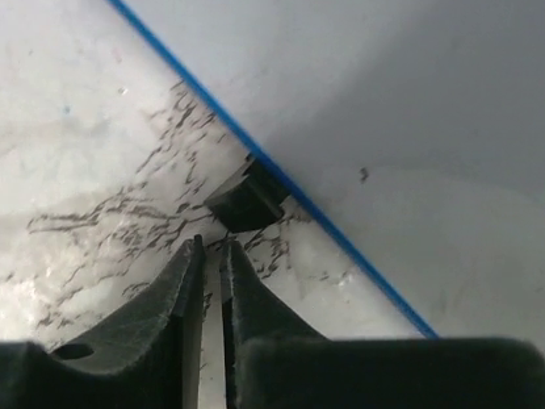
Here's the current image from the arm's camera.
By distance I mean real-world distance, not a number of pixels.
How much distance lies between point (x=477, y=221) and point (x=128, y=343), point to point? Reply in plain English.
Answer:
It's about 11.5 centimeters.
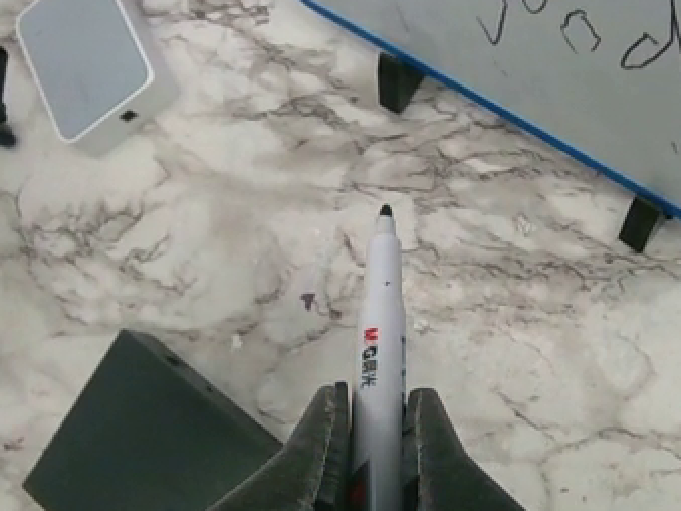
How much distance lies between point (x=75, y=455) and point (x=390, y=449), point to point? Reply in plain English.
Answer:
It's about 32.8 centimeters.
